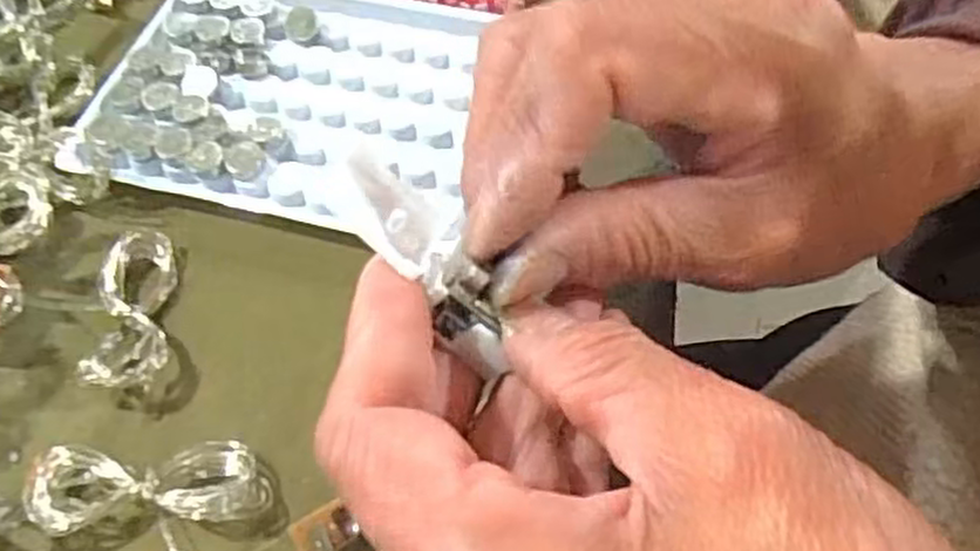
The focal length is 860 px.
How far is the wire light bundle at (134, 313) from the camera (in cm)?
22.7
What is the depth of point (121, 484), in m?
0.194
